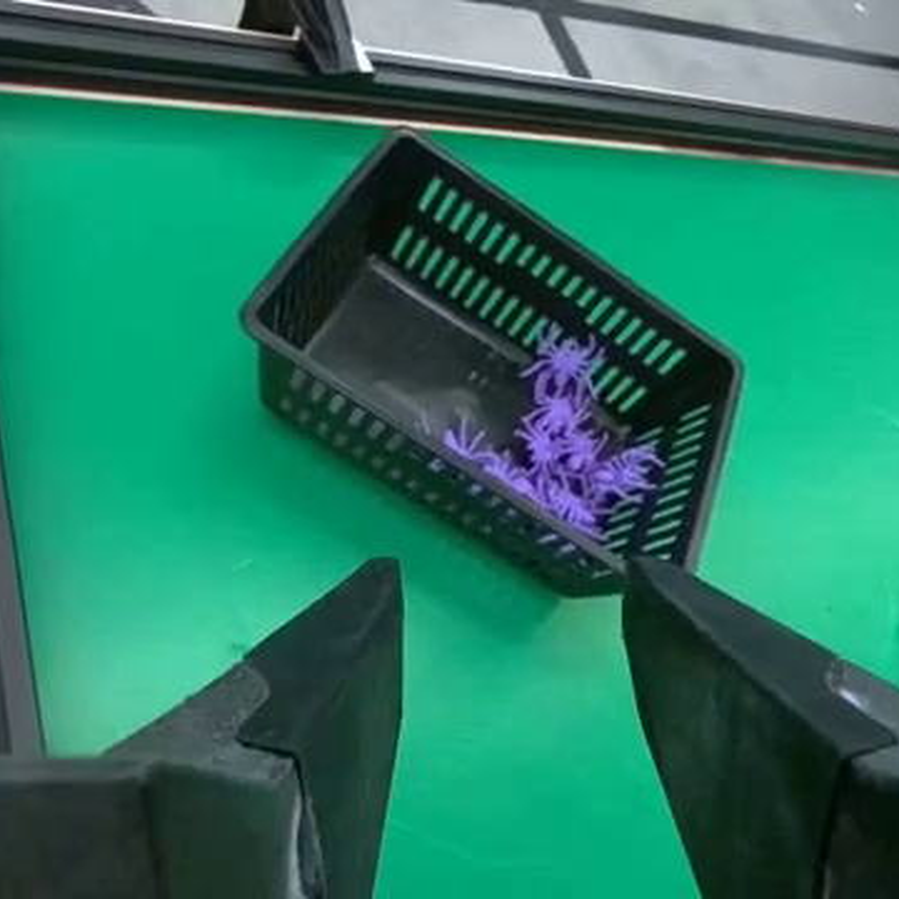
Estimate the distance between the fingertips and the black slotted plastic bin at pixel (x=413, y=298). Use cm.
Approx. 22.0 centimeters.
